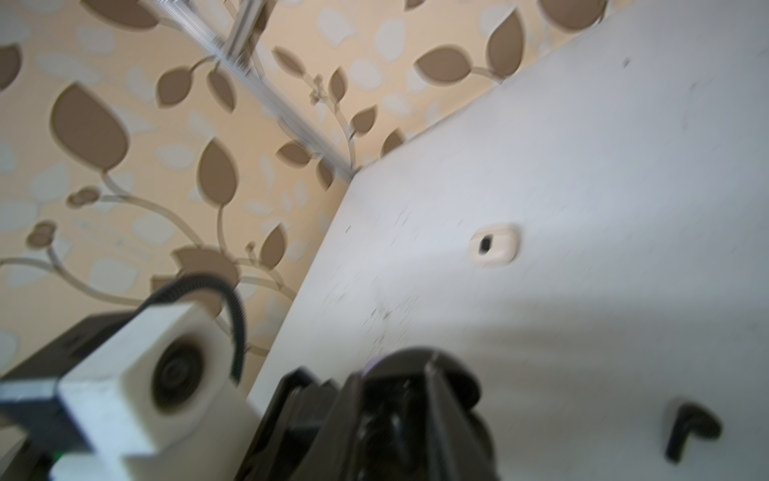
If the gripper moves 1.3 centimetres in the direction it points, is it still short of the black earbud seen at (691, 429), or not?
Yep
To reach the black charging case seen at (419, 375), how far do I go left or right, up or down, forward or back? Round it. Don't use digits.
One centimetre right, zero centimetres up, zero centimetres forward
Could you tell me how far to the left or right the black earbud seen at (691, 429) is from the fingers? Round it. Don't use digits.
Seventeen centimetres right
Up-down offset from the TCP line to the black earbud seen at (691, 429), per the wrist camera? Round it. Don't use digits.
Seven centimetres down
